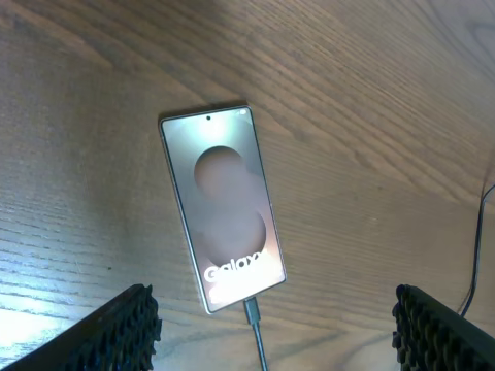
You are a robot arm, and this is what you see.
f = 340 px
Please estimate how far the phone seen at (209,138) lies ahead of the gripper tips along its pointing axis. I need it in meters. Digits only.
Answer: 0.187
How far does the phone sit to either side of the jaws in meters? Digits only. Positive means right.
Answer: -0.058
